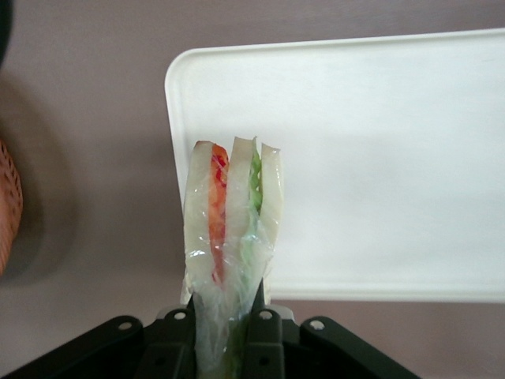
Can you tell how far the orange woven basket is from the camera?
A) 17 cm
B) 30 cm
B) 30 cm
